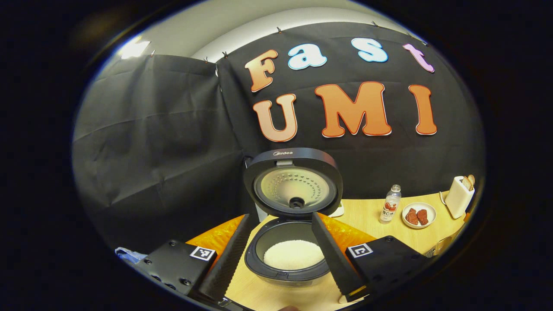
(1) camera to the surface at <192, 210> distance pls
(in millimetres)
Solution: 642 millimetres
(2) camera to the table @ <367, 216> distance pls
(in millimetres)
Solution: 468 millimetres
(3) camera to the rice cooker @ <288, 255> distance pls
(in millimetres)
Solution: 333 millimetres
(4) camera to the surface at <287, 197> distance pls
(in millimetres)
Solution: 354 millimetres
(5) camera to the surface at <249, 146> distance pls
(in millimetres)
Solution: 1068 millimetres
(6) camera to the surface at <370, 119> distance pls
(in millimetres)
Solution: 547 millimetres
